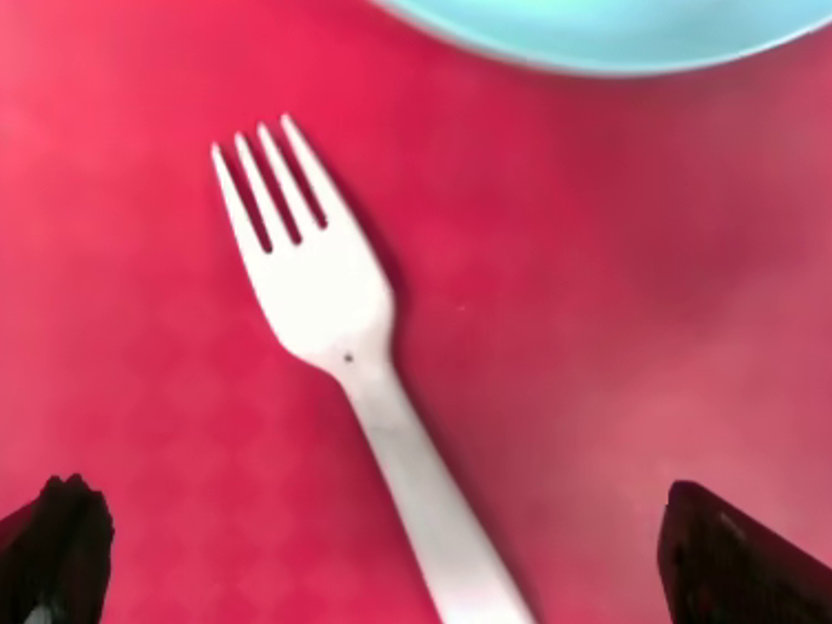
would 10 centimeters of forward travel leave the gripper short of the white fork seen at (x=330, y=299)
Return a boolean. False
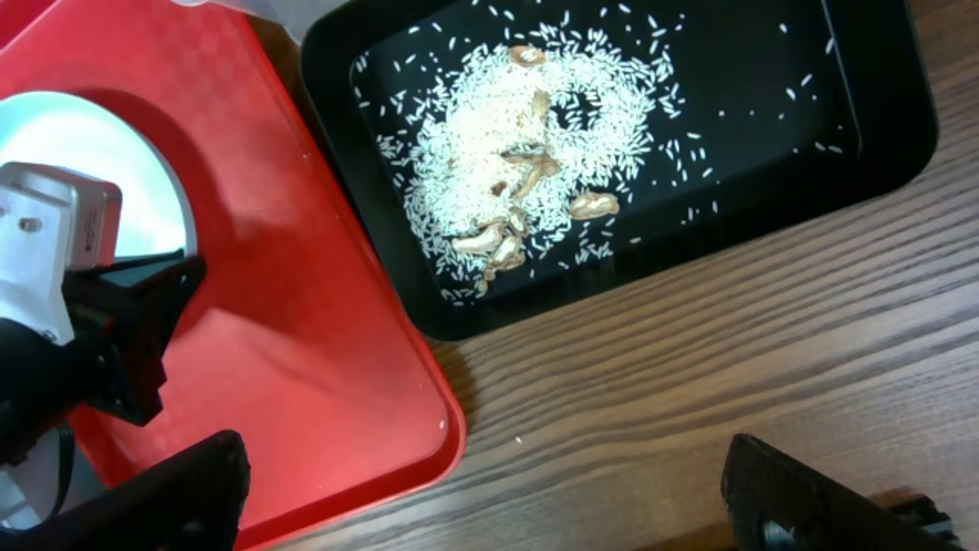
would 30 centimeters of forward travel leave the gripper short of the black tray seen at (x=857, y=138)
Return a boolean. False
